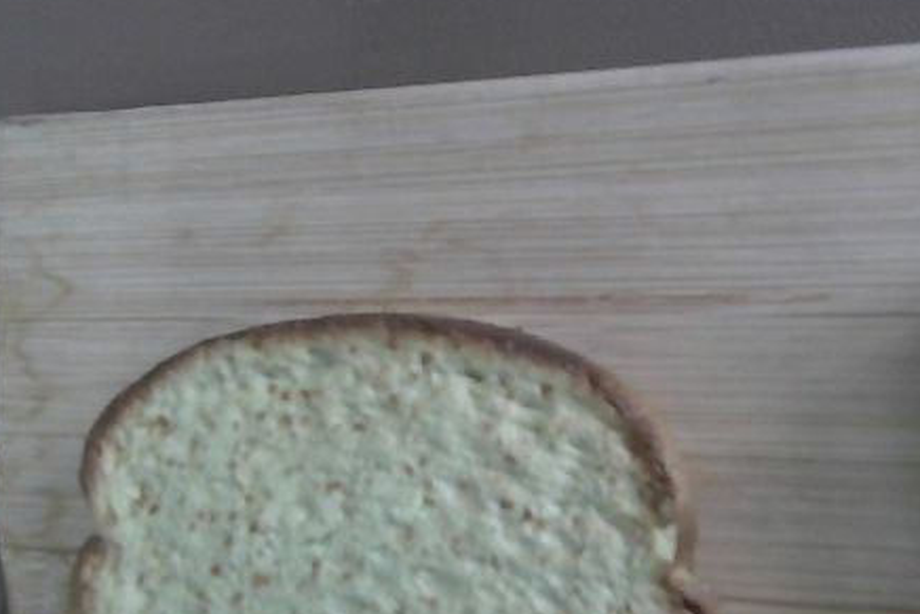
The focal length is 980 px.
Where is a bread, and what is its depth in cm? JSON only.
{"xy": [385, 570], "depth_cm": 15.2}
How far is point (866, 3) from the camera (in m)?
0.168
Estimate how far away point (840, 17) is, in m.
0.169
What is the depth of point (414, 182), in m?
0.172
